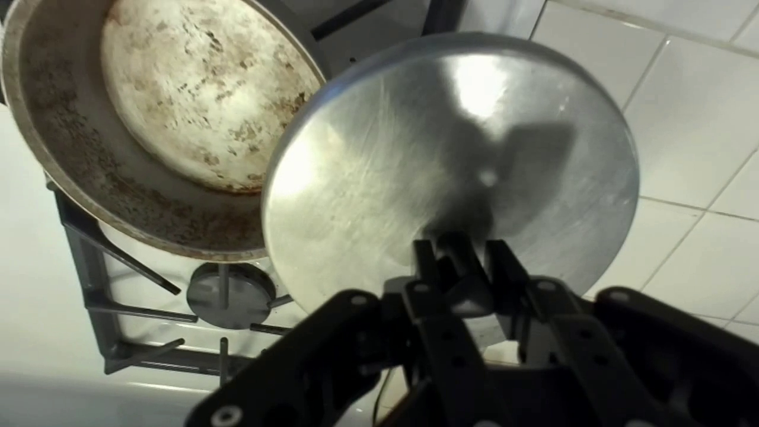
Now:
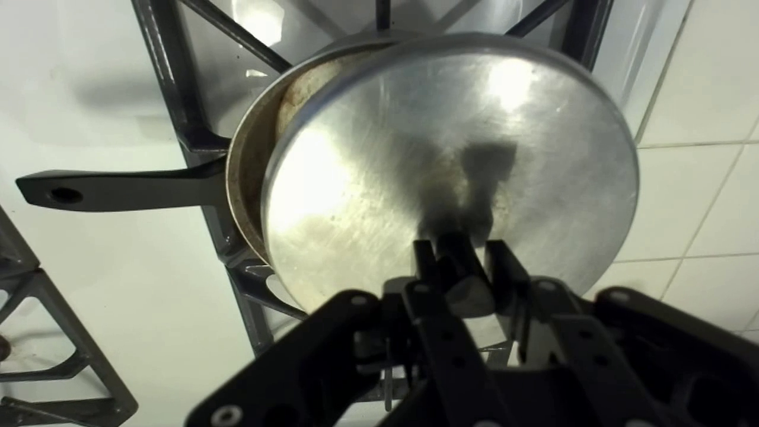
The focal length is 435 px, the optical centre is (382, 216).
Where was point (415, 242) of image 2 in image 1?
moved
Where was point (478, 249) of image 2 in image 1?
moved
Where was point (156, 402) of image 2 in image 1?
out of view
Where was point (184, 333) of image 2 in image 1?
[10, 259]
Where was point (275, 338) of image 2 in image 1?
[112, 285]
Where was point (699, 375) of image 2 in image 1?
on the gripper
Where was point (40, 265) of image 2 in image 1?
out of view
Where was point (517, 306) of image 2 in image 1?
on the gripper
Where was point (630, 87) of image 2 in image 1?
hidden
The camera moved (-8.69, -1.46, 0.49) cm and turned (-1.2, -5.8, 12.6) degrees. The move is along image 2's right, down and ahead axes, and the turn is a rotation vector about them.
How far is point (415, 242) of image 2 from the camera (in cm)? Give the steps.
Match in image 1: it moved, so can't triangulate
Estimated depth: about 16.4 cm
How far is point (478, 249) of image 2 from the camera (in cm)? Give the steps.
Match in image 1: it moved, so can't triangulate
Estimated depth: about 17.8 cm
